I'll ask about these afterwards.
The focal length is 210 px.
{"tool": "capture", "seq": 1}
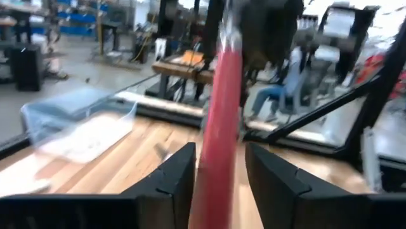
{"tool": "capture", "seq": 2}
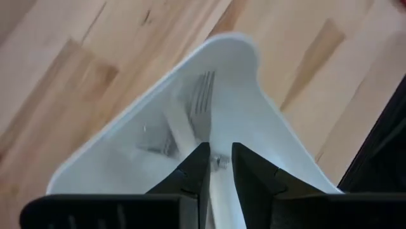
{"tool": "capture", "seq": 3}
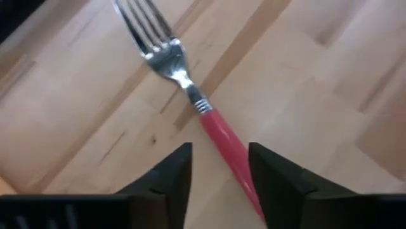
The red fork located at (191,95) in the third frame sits 140 millimeters from the camera.
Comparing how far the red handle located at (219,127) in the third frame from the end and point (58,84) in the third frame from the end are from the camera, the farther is point (58,84) in the third frame from the end.
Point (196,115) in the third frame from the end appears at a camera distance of 654 millimeters.
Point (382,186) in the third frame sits 134 millimeters from the camera.
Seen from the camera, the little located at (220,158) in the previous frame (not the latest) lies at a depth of 193 millimeters.
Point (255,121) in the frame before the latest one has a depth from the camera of 207 millimeters.
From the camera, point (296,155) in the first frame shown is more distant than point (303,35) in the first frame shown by 377 millimeters.
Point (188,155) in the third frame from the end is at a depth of 87 millimeters.
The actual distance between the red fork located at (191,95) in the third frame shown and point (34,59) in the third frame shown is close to 113 millimeters.
